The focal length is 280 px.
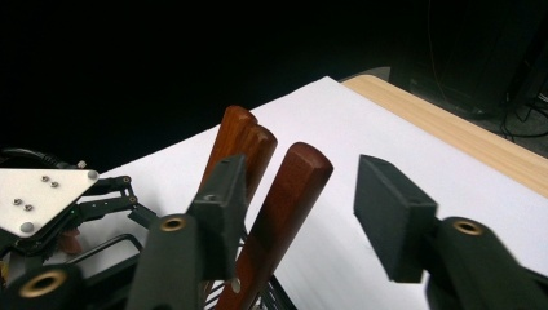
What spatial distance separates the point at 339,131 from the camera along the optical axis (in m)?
0.400

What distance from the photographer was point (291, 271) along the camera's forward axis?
26.5 centimetres

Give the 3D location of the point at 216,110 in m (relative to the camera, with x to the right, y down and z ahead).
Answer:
(-0.213, -0.166, 1.050)

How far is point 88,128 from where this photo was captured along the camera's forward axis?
2.800 feet

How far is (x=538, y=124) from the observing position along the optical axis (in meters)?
1.328

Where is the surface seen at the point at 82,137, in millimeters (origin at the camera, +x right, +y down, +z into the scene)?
(-589, -53, 858)

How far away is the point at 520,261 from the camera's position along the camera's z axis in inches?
9.57

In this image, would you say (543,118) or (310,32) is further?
(543,118)

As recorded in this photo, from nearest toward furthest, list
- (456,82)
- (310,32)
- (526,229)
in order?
1. (526,229)
2. (310,32)
3. (456,82)

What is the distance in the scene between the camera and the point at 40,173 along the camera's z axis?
19.3cm

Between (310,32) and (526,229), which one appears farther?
(310,32)

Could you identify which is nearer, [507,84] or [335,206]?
[335,206]

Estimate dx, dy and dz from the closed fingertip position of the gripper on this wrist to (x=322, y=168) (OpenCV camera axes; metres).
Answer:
(0.006, -0.002, -0.027)

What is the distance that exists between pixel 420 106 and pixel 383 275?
307 mm

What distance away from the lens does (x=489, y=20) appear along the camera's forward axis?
1103 mm

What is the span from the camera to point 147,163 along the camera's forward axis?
38.3 cm

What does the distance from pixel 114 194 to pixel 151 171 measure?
0.052 meters

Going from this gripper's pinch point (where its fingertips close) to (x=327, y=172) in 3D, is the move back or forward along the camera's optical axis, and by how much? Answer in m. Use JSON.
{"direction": "back", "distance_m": 0.026}

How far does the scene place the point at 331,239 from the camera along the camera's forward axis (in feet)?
0.929

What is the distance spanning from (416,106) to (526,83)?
114.2cm

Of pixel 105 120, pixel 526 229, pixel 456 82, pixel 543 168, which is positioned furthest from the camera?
pixel 456 82

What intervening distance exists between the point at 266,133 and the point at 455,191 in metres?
0.282

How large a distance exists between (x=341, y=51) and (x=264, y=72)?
392 mm

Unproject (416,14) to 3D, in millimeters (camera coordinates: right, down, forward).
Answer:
(618, -605, 1204)

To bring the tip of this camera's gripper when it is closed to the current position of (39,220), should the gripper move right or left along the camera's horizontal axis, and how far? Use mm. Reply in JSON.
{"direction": "left", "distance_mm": 164}

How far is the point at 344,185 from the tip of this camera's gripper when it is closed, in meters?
0.232

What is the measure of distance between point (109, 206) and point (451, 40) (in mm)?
1454
